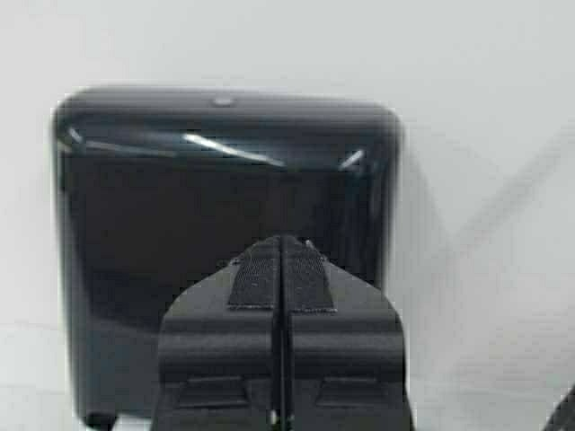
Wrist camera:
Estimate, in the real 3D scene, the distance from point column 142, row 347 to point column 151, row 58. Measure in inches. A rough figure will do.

11 inches

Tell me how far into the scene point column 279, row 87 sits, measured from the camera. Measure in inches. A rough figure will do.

24 inches

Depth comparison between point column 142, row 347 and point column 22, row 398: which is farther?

Point column 22, row 398

